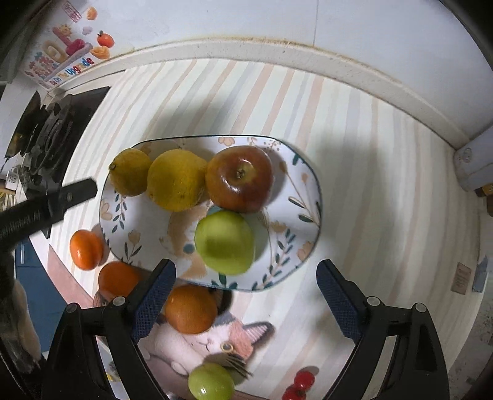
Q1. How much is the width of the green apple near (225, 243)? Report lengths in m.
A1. I'd put it at 0.051 meters.

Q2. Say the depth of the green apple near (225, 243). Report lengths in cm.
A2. Approximately 15.2 centimeters.

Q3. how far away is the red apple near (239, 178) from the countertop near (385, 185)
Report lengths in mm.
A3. I'd say 186 millimeters.

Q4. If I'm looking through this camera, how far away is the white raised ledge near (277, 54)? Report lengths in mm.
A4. Looks like 220 millimeters.

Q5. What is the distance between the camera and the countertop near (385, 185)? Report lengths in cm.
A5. Roughly 19.2 centimeters.

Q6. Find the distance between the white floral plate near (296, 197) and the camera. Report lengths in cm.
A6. Close to 19.2 centimeters.

